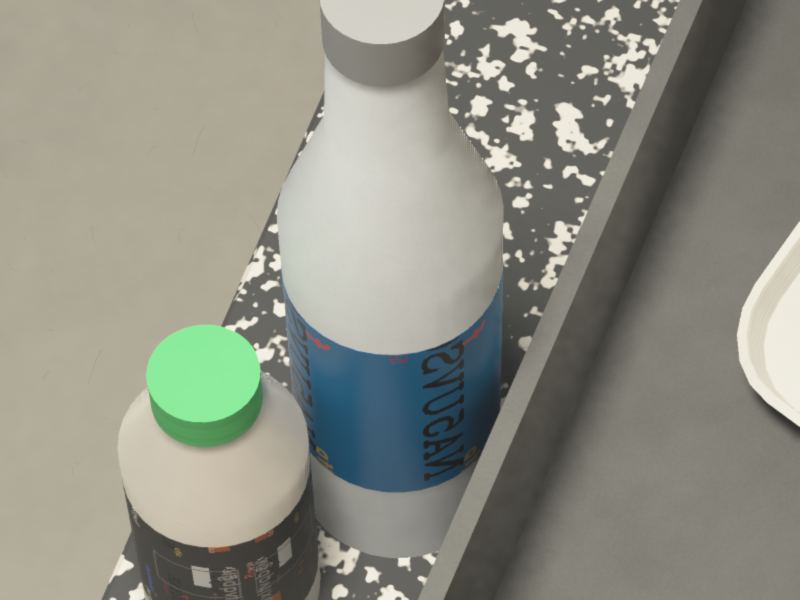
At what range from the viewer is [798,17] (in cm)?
103.4

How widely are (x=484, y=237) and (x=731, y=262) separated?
18.2 cm

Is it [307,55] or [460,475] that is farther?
[307,55]

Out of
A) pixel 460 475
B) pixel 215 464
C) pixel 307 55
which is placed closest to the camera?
pixel 215 464

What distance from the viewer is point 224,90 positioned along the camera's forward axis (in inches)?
84.71

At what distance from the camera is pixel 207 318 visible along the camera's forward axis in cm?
205.3

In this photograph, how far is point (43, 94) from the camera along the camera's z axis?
2153 mm

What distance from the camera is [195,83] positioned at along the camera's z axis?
2.155m

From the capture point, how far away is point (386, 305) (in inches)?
32.12

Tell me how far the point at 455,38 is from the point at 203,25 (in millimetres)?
1161

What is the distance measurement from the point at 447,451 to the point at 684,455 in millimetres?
94

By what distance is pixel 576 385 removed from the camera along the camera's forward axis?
37.21 inches

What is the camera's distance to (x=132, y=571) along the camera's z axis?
0.932 metres

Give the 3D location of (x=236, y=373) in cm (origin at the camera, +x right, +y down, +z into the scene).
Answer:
(-4.3, 1.9, 82.8)

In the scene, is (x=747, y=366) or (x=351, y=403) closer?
(x=351, y=403)

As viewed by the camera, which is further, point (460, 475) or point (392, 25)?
point (460, 475)

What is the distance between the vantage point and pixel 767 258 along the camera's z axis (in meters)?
0.984

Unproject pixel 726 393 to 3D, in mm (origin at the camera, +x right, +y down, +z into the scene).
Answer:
(99, 28, 957)

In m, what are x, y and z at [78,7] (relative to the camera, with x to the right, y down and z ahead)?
(-0.224, -0.204, 2.193)

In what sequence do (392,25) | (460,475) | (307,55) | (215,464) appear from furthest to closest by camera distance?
(307,55) > (460,475) > (215,464) > (392,25)

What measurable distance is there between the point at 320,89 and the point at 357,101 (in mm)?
1386

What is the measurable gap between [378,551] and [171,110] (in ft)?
4.064

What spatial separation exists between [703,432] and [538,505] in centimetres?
5.6
